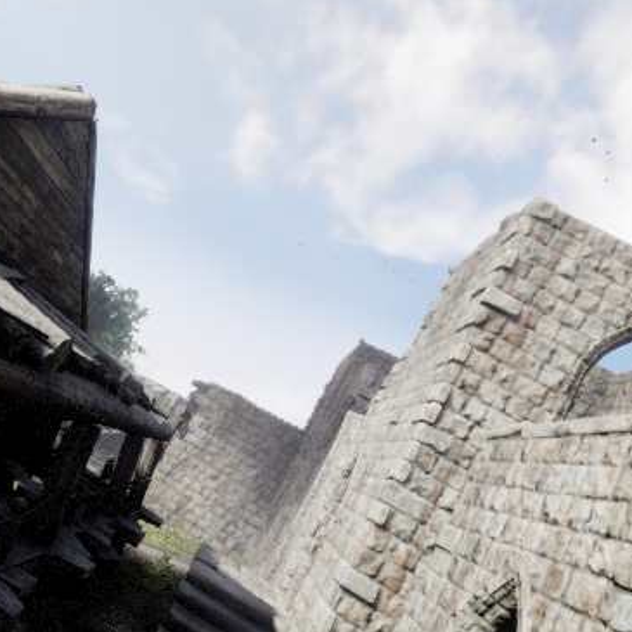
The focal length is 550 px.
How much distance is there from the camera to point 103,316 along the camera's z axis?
31520 mm

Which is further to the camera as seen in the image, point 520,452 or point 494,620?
point 520,452

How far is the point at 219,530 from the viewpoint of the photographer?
74.8 ft

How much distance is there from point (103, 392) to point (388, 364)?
17.8m

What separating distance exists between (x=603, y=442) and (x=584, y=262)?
526 centimetres

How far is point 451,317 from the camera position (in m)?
13.0

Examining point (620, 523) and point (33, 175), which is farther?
point (33, 175)

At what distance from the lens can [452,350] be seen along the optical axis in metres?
11.1

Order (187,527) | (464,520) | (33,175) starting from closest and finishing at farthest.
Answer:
(33,175) < (464,520) < (187,527)

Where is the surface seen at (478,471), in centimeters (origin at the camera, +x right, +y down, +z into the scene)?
(276, 274, 1013)

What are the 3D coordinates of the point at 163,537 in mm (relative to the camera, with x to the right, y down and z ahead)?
(-5484, 7965, 18899)

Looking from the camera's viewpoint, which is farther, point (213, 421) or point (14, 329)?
point (213, 421)

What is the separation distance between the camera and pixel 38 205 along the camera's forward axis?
8.32 m

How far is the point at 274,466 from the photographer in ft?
77.9

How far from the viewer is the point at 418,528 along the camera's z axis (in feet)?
32.8

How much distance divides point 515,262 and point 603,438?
15.6ft

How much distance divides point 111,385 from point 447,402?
6110 millimetres

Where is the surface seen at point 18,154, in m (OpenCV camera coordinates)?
(-4.21, -2.28, 7.38)

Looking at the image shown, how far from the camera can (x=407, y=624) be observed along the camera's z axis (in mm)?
9288

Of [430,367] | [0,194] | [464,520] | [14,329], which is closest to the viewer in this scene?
[14,329]

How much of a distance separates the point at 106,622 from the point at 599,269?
11.9m

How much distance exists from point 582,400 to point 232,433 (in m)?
13.4

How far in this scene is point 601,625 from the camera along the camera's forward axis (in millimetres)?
5662
